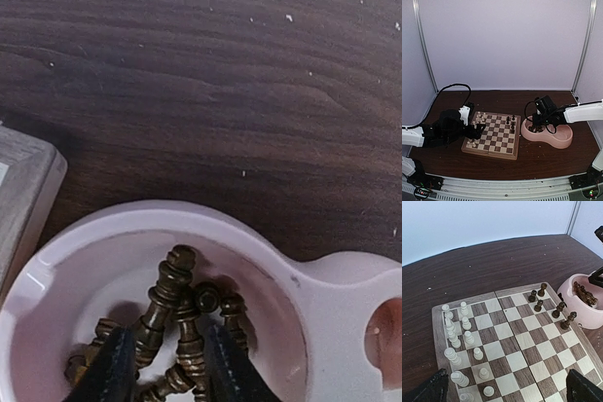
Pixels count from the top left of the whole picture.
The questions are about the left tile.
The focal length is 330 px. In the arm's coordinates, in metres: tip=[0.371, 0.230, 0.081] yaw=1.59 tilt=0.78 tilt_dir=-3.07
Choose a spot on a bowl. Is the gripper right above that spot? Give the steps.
Bowl: pixel (140, 217)
Spot straight below the gripper: (175, 324)
Error right in the picture: about -0.012 m
Error up in the picture: about 0.045 m
Picture right, in the arm's axes = (cos(yaw), sin(yaw)) = (cos(1.59), sin(1.59)) = (-0.019, 1.000)
Picture up, in the arm's axes = (-sin(yaw), cos(yaw)) = (-1.000, -0.019)
Move = error right * picture right + error up * picture up = -0.012 * (-0.019, 1.000) + 0.045 * (-1.000, -0.019) = (-0.045, -0.013) m
New position = tip + move = (0.371, 0.230) + (-0.045, -0.013) = (0.326, 0.217) m
Distance to move = sqrt((-0.045)^2 + (-0.013)^2) = 0.047 m
Lined up (within 0.02 m)? 0.047 >= 0.02, so no
